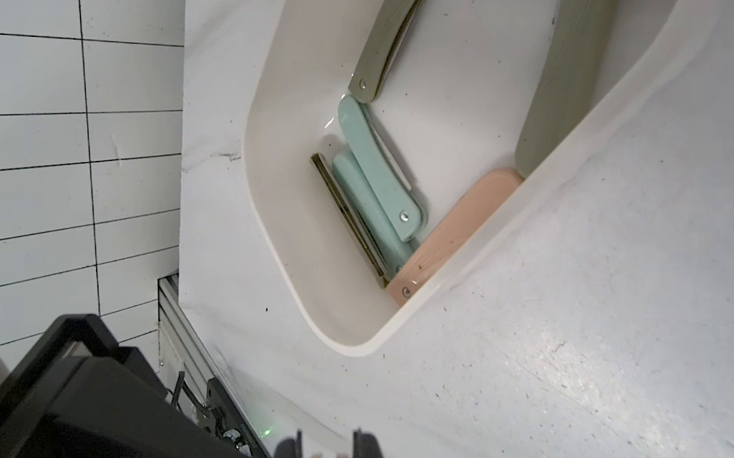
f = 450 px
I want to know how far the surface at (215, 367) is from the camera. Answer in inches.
~22.2 in.
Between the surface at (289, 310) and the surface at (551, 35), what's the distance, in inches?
~11.7 in.
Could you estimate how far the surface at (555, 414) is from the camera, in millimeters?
~232 mm.
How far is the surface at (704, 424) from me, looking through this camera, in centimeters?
~18.7 cm.
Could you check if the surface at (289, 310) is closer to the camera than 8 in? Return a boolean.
False
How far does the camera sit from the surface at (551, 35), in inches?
~7.9 in.
